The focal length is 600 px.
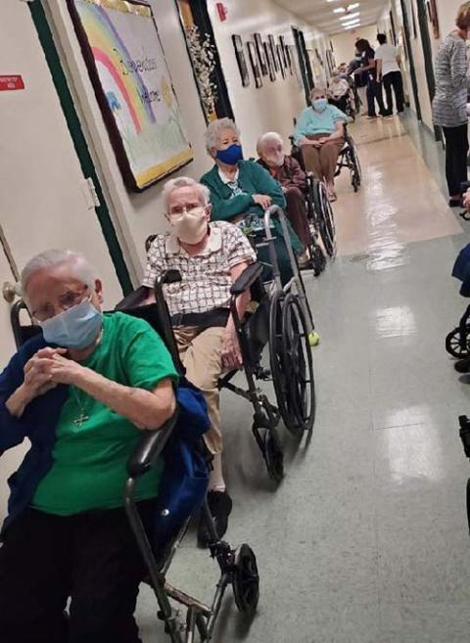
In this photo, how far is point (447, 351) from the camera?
250 cm

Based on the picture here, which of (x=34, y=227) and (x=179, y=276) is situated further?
(x=34, y=227)

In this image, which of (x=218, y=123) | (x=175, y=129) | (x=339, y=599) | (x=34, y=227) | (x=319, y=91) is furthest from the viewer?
(x=319, y=91)

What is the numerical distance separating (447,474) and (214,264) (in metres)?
1.07

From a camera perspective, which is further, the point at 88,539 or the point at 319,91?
the point at 319,91

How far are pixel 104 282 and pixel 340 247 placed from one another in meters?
2.33

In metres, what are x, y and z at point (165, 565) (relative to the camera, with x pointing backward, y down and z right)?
(-1.24, 0.50, -0.14)

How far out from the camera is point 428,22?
6.30m

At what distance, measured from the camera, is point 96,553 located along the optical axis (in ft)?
3.99

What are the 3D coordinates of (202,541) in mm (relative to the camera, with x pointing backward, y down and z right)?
(-1863, 686, -102)

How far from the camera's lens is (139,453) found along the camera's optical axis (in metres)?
1.14

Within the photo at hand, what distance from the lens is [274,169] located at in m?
3.96

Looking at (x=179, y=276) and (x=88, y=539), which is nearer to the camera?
(x=88, y=539)

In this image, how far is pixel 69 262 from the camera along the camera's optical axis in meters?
1.32

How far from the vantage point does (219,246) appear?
2.24 meters

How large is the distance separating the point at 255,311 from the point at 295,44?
37.1 feet

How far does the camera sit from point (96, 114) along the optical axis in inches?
107

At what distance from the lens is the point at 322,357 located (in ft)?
9.28

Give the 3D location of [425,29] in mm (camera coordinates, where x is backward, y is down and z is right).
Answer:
(-6574, -3205, 2092)

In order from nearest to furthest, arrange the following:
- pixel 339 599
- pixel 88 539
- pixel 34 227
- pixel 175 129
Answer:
1. pixel 88 539
2. pixel 339 599
3. pixel 34 227
4. pixel 175 129

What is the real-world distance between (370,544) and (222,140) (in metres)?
2.08

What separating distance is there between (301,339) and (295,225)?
1.69 metres

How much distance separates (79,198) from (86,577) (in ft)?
5.68
